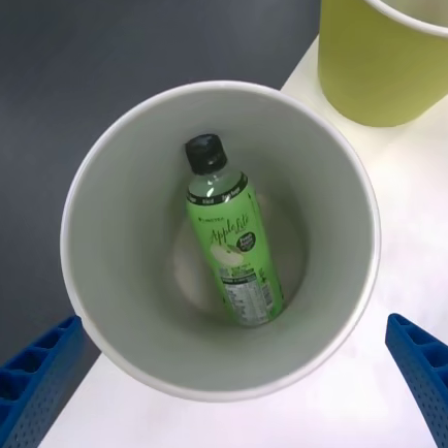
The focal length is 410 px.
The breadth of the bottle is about 5.9 centimetres.
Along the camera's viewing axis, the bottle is 33.9 centimetres out.
